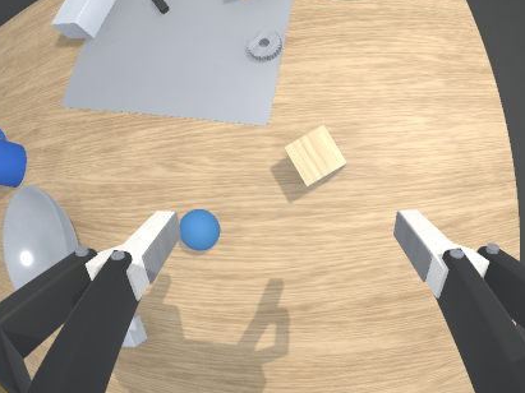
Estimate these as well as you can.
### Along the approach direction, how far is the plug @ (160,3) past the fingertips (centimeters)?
27.1 centimeters

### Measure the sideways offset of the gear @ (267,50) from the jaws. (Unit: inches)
Left by 0.8 inches

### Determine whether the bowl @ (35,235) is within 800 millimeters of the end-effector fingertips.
Yep

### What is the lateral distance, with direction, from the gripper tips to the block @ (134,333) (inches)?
Left by 6.7 inches

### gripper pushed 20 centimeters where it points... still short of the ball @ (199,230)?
Nope

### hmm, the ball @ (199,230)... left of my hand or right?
Left

